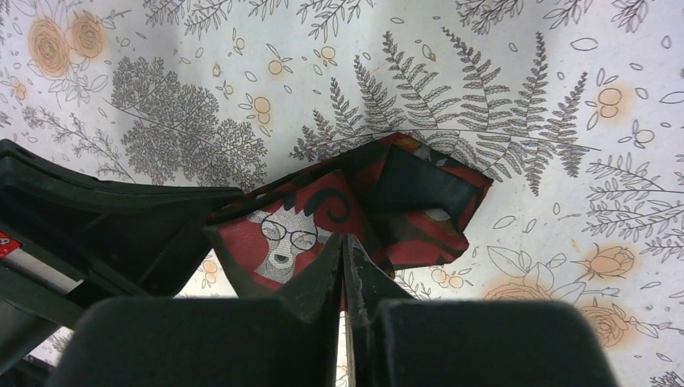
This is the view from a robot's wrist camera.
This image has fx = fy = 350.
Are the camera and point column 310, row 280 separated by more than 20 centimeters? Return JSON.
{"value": false}
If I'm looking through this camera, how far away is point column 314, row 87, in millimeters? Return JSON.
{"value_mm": 200}
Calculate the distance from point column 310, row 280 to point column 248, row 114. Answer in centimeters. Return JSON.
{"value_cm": 15.6}
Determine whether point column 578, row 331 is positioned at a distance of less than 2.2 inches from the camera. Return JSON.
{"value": true}
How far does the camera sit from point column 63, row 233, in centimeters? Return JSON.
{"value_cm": 14.7}
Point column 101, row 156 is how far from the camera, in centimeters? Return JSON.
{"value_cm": 26.8}
